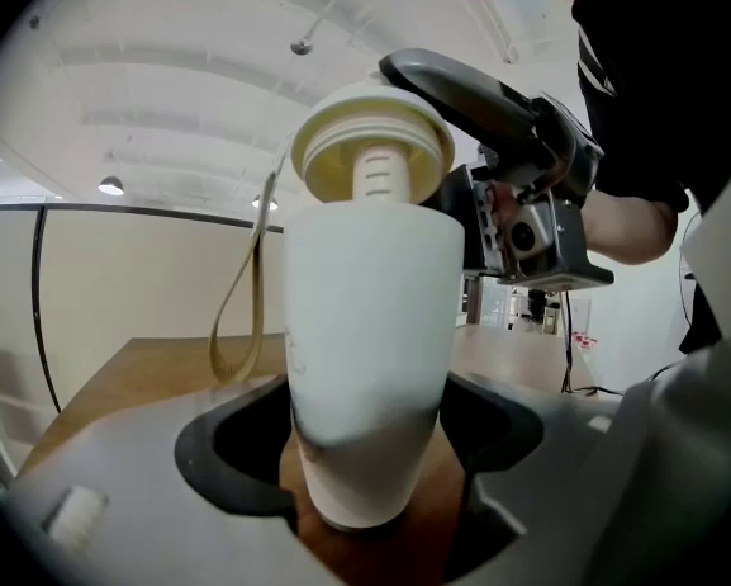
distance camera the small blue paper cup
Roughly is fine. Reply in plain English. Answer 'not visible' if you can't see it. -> not visible
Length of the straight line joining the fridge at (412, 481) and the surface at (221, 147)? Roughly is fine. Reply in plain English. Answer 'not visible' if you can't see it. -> not visible
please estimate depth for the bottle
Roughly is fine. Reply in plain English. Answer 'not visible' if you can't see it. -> The bottle sits 6 cm from the camera.
